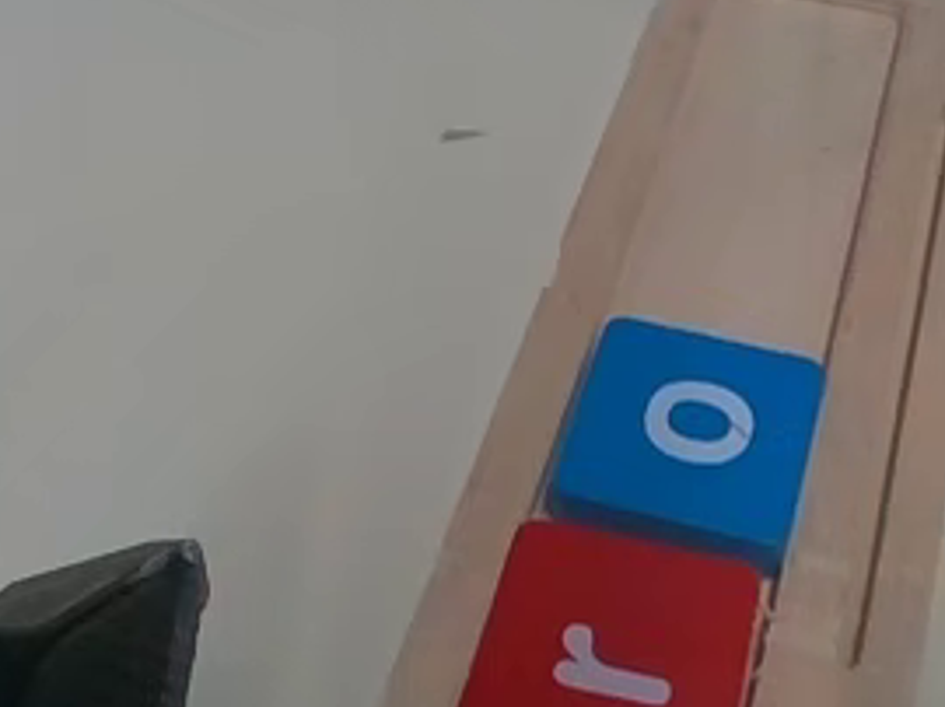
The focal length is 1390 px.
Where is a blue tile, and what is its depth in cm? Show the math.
Pixel: (687, 439)
Edge pixels: (575, 406), (804, 470)
Size in pixels = √((804 − 575)² + (470 − 406)²) = 238 px
Real size ≈ 2.8 cm
Depth = focal length × real size / size in pixels = 1390 × 2.8 / 238 = 16.4 cm
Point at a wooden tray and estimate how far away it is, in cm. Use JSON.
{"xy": [789, 176], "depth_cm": 19.7}
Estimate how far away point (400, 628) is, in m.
0.157
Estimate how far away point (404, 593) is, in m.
0.160
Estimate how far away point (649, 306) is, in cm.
18.1
